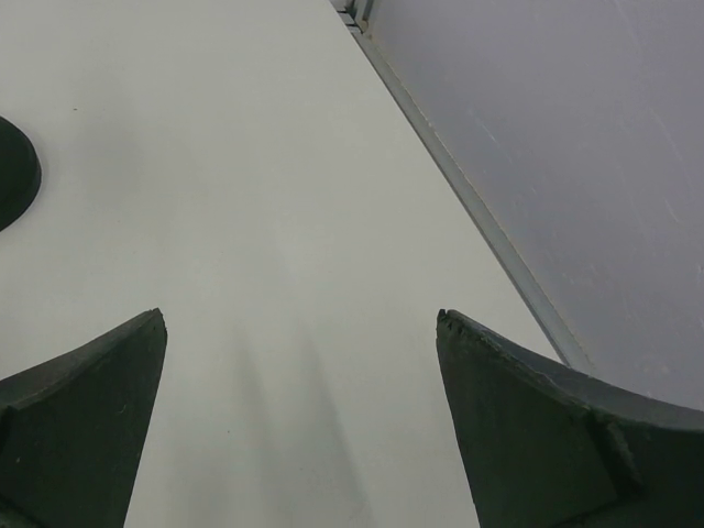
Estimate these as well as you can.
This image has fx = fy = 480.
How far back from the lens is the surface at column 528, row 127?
37.6 centimetres.
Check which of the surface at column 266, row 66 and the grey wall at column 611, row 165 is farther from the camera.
The surface at column 266, row 66.
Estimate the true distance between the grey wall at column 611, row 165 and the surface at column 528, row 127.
7.4 centimetres.
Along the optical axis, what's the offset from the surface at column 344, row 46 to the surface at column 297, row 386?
-22.6 centimetres.
